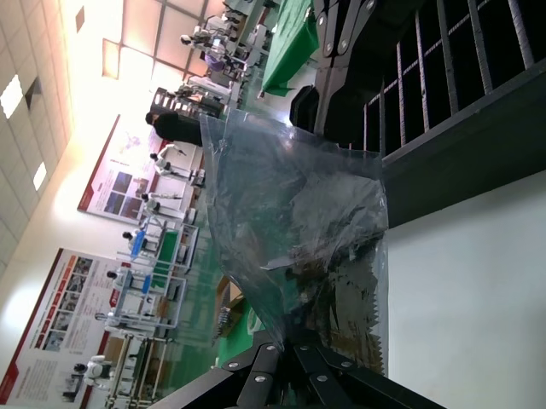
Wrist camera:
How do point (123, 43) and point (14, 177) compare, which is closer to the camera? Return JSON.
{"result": "point (14, 177)"}
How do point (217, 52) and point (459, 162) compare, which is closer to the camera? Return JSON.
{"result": "point (459, 162)"}
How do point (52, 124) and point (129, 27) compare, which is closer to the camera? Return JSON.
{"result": "point (52, 124)"}
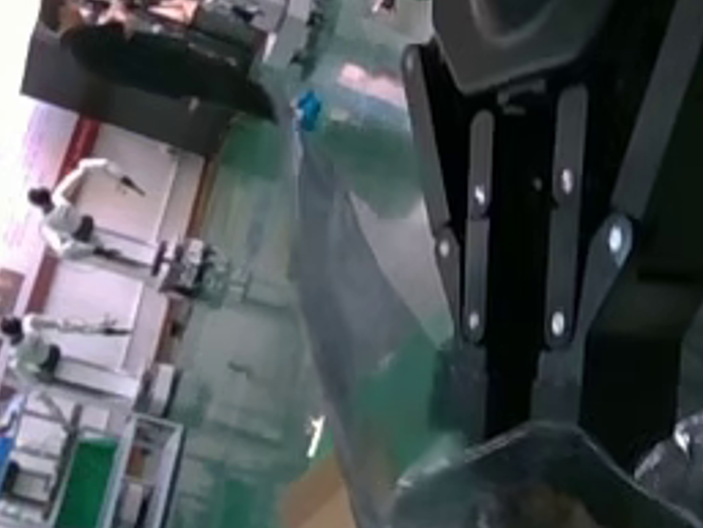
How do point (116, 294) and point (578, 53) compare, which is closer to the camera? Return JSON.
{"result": "point (578, 53)"}
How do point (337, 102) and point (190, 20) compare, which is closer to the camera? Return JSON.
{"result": "point (337, 102)"}
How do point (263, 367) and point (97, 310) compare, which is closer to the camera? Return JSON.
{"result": "point (263, 367)"}
